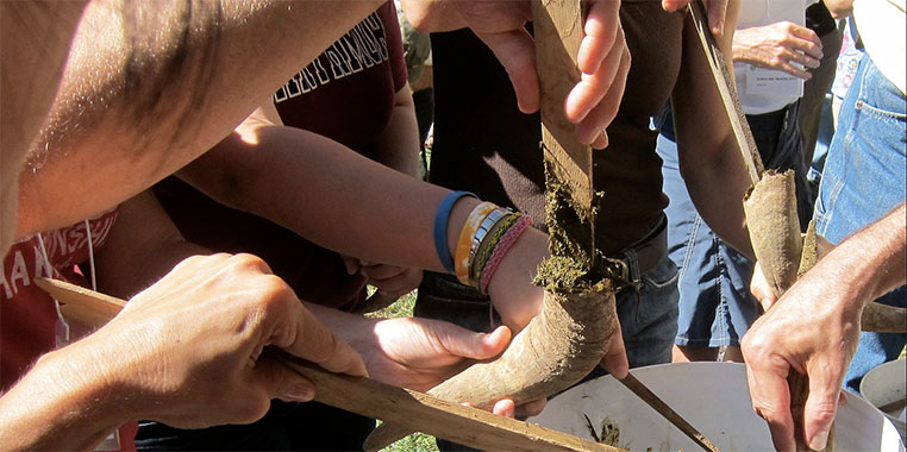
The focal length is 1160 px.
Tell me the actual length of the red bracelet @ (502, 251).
6.8 centimeters
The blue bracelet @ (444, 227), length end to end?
6.0 centimeters
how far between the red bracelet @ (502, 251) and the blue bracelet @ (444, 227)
5.4 centimeters
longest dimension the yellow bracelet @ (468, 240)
6.3 centimeters
